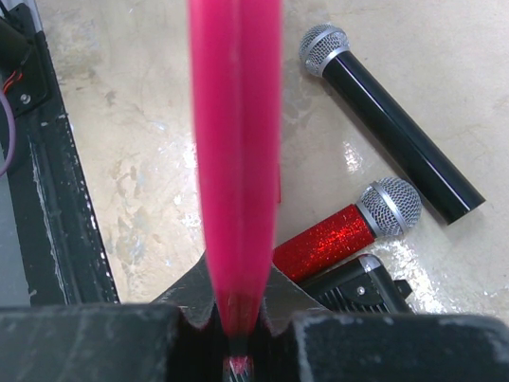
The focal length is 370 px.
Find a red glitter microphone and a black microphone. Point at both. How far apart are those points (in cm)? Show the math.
Red glitter microphone: pixel (388, 209), depth ≈ 30.1 cm
Black microphone: pixel (326, 57), depth ≈ 35.9 cm
Offset across the image ≈ 15.0 cm
Depth offset = 35.9 - 30.1 = 5.8 cm
Distance = sqrt(offset across the image^2 + depth offset^2) = sqrt(15.0^2 + 5.8^2) = 16.1 cm
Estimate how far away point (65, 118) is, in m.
0.505
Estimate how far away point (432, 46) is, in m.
0.369
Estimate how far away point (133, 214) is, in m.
0.434
